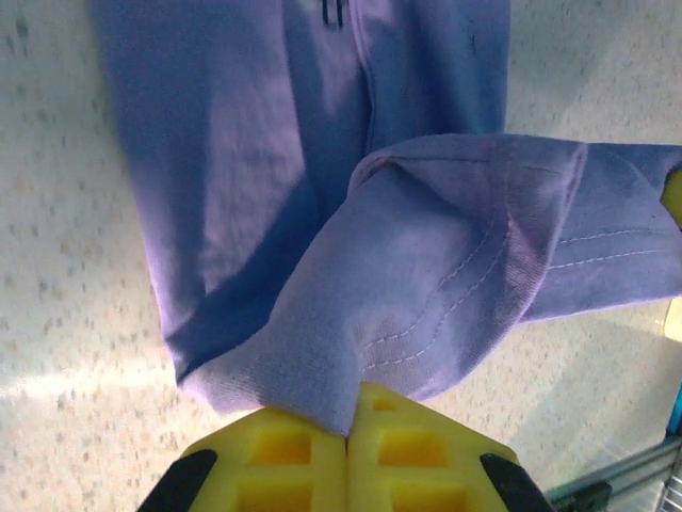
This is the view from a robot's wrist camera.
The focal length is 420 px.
**Question:** How do the surface at (205, 123) and the surface at (531, 41) compare, which is closer to the camera?
**Answer:** the surface at (205, 123)

**Question:** how far apart the surface at (193, 182) and the surface at (41, 32)
**Answer:** ~2.7 inches

**Question:** Compute the depth of the surface at (160, 230) in camera coordinates.
**Answer:** ~6.8 inches

